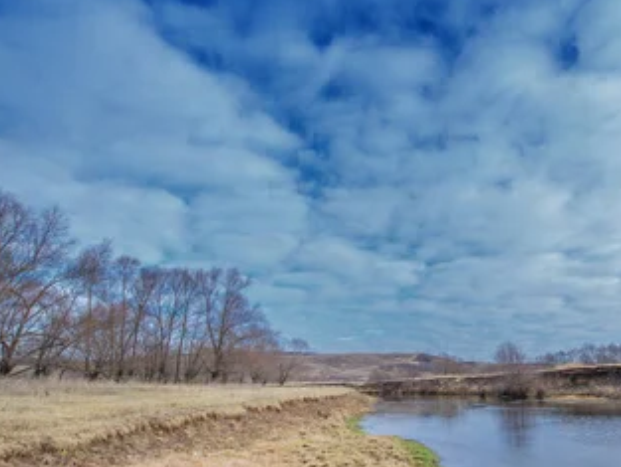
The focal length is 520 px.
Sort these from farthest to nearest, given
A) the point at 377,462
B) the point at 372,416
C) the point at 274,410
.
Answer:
the point at 372,416 → the point at 274,410 → the point at 377,462

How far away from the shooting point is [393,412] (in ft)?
161

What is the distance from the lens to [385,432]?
102ft

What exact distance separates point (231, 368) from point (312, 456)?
2381 inches

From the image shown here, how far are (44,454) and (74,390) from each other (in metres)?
19.8

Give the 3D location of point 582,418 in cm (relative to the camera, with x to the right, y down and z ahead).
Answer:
(1974, 1350, 3380)

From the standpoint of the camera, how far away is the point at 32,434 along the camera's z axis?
50.1 ft

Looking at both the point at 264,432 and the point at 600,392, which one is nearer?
the point at 264,432

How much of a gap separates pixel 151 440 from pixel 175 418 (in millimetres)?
2476

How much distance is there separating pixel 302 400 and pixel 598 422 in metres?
21.0

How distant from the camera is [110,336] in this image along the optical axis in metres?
58.5

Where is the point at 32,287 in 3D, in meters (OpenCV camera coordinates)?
(-18.22, 3.94, 39.74)

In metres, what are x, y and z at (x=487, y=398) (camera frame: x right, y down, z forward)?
(23.25, 21.82, 63.74)

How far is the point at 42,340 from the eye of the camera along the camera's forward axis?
39509mm

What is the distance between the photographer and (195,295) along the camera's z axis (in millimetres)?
75199

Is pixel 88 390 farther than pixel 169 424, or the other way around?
pixel 88 390

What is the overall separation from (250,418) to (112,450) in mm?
10944

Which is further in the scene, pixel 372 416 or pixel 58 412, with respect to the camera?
pixel 372 416

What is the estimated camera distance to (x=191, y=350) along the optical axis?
237 ft

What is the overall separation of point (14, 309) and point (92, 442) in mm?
26091

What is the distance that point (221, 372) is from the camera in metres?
73.3

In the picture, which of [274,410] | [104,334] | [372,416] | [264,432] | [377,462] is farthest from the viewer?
[104,334]

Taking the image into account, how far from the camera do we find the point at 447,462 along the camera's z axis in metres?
20.0
